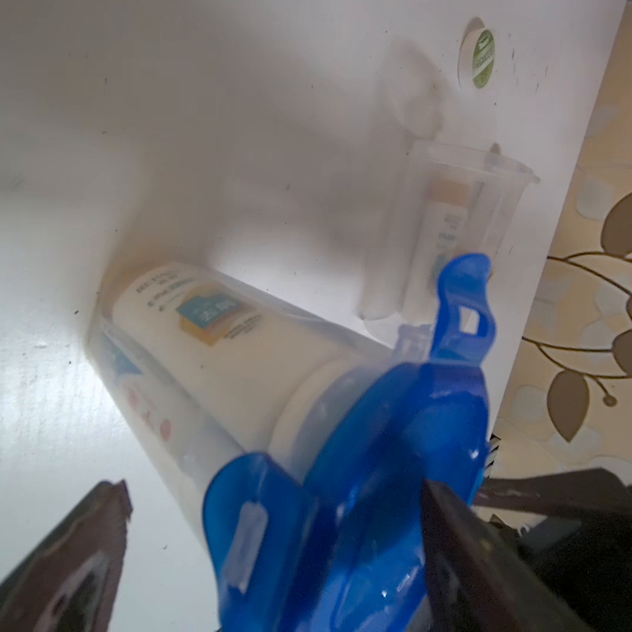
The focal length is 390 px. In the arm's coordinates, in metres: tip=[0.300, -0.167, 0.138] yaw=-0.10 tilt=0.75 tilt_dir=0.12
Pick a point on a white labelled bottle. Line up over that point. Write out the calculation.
White labelled bottle: pixel (195, 317)
Where the gripper would land: (270, 499)
Offset right in the image ≈ 0.019 m, ignoring height (the point only appears left of the landing spot because of the viewpoint)
Offset up in the image ≈ 0.020 m
Image right, in the arm's axes = (cos(yaw), sin(yaw)) = (cos(-0.10), sin(-0.10)) = (0.995, -0.100)
Image up, in the arm's axes = (-sin(yaw), cos(yaw)) = (0.100, 0.995)
Move = offset right × image right + offset up × image up = 0.019 × (0.995, -0.100) + 0.020 × (0.100, 0.995) = (0.021, 0.018) m
Goal = tip + move = (0.300, -0.167) + (0.021, 0.018) = (0.321, -0.149) m
Distance to move = √(0.021² + 0.018²) = 0.028 m
Lined up before moving (within 0.02 m)? 0.028 ≥ 0.02, so no
